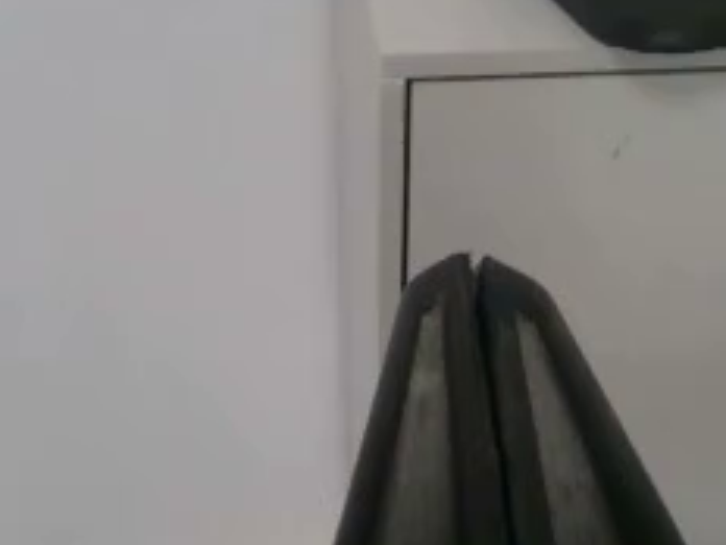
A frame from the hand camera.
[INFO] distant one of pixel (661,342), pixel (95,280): pixel (95,280)
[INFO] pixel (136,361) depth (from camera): 687mm
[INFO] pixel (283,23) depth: 564mm
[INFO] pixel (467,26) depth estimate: 328mm
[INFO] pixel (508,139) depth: 333mm
